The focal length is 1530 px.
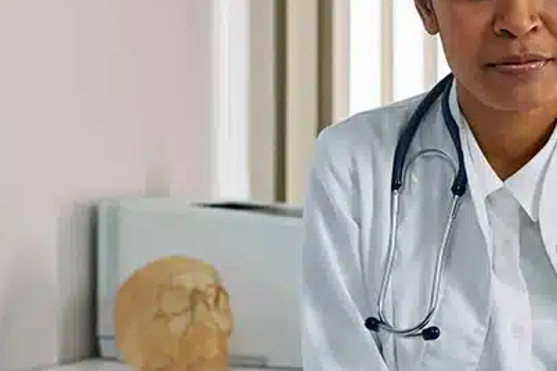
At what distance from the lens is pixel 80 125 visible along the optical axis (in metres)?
2.82

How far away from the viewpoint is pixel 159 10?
315 centimetres

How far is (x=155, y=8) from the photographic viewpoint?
3132mm

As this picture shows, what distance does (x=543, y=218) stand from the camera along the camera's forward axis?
171cm

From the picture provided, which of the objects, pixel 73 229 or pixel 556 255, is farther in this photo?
pixel 73 229

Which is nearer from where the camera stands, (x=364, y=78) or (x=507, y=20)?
(x=507, y=20)

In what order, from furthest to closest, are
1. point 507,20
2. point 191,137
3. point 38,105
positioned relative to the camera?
point 191,137 > point 38,105 > point 507,20

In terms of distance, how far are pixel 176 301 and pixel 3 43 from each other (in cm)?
51

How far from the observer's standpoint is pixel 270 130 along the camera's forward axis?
11.4 ft

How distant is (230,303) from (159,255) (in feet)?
0.54

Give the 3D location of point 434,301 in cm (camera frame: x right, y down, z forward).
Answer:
(17, 13, 169)

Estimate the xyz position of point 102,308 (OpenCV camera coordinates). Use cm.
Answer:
(-33, 23, 287)

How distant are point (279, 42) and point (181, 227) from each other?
83 cm

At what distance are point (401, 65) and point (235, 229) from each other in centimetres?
81

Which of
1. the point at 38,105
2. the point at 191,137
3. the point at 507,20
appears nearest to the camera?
the point at 507,20

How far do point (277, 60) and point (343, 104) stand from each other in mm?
189

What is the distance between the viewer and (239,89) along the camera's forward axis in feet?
11.5

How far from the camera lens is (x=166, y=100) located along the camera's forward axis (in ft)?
10.5

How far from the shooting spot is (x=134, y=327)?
2.61 m

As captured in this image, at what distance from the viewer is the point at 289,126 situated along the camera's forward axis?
3461 mm

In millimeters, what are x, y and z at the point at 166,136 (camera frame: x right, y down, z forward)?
(-234, -102, 3198)

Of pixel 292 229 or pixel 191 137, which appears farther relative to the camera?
pixel 191 137

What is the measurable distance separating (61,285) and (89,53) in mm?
432
